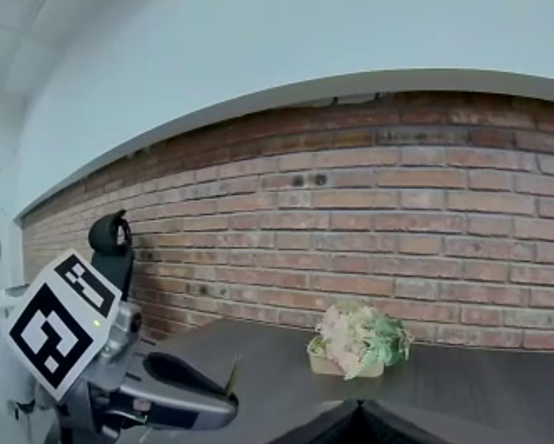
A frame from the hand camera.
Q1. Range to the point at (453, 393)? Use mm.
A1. 292 millimeters

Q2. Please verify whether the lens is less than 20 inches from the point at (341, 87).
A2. nope

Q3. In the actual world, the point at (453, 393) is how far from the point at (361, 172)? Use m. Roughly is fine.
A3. 0.57 meters

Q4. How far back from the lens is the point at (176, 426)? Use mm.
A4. 172 millimeters

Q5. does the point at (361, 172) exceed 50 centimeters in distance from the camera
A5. yep

